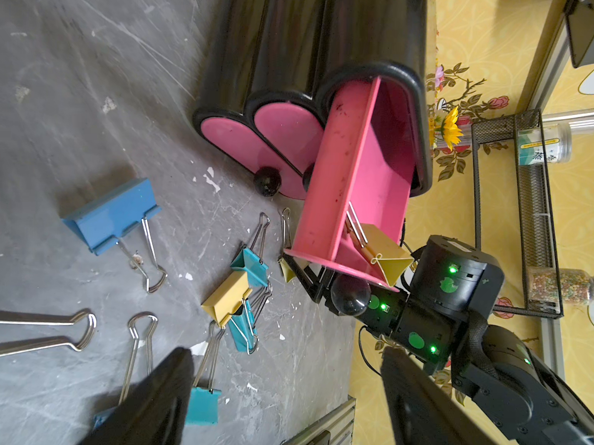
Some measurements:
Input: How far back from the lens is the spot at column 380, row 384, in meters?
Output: It's about 0.705 m away.
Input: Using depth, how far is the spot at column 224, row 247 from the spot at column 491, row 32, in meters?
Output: My estimate is 0.666 m.
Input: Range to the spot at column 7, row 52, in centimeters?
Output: Approximately 12.4 cm.
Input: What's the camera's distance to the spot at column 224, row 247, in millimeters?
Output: I'd say 268 mm.
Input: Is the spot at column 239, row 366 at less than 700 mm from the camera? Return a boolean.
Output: true
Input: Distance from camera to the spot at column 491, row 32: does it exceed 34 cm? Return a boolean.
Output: true
